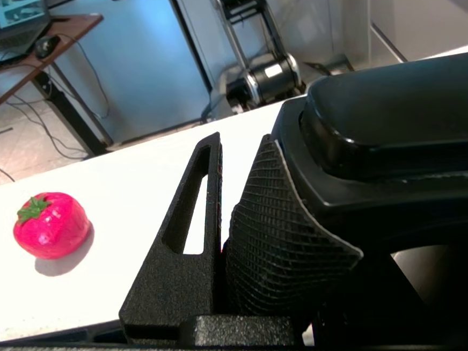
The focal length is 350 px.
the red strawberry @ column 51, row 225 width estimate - 8 cm
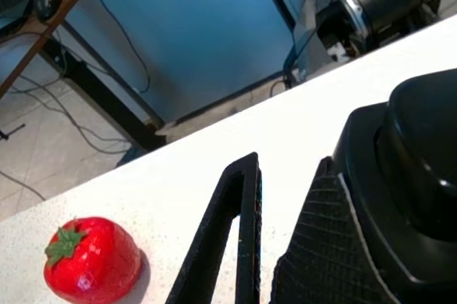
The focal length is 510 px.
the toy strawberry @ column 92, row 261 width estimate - 8 cm
